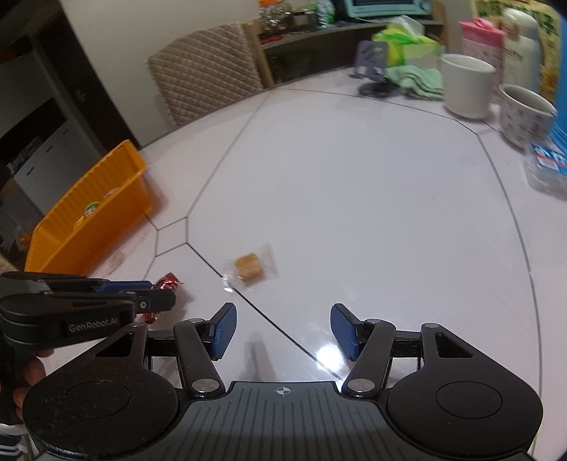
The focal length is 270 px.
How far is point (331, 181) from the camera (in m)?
0.282
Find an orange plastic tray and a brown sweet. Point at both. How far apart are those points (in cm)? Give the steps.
Orange plastic tray: pixel (62, 247), depth: about 25.8 cm
Brown sweet: pixel (248, 266), depth: about 22.4 cm
Offset in the image plane: about 26.1 cm
Depth offset = 25.8 - 22.4 = 3.4 cm
Straight-line distance = sqrt(offset in the image plane^2 + depth offset^2) = sqrt(26.1^2 + 3.4^2) = 26.3 cm
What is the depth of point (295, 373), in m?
0.172
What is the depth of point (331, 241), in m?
0.233
